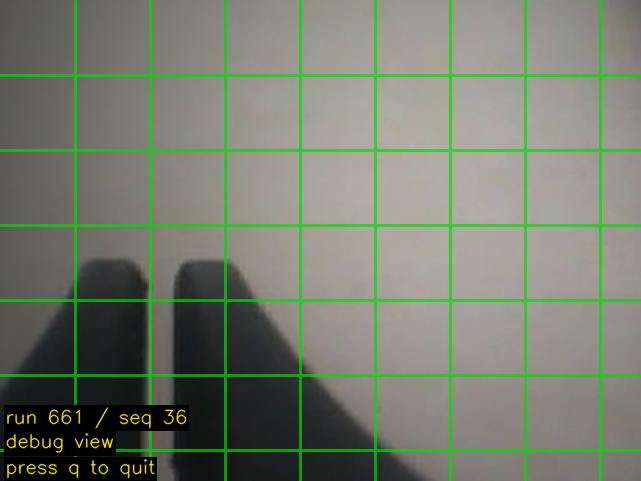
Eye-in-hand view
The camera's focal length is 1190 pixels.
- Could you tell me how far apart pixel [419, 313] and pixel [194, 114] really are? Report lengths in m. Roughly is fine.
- 0.14 m
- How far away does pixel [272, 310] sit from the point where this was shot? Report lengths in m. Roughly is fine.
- 0.39 m
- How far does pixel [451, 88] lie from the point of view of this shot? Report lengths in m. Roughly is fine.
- 0.50 m
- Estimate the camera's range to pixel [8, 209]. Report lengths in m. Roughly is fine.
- 0.43 m
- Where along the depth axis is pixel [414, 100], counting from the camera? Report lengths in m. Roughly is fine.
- 0.49 m
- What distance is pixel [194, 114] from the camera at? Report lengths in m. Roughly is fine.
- 0.48 m
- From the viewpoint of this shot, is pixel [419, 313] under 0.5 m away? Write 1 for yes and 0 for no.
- 1
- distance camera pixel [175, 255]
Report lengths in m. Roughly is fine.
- 0.41 m
